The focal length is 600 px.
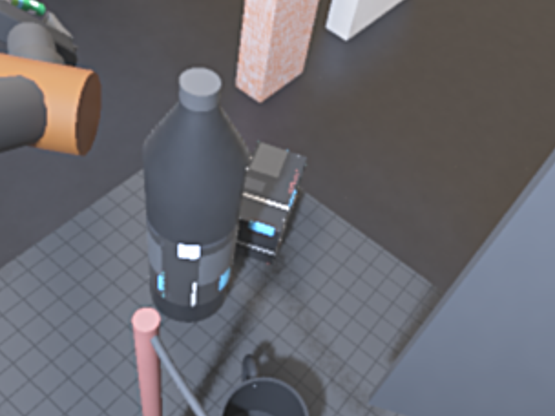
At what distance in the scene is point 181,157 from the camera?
469mm

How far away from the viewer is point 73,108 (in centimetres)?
45.8

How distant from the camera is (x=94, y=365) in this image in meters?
0.623

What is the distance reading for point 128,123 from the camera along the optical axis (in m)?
1.986

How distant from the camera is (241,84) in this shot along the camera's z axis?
7.012ft

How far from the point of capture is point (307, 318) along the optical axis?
689mm

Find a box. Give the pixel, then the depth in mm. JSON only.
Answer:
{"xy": [267, 201], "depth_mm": 690}

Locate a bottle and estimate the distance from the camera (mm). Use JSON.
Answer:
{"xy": [192, 201], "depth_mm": 489}

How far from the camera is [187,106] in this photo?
44.8 cm

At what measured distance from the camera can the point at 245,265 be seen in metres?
0.720
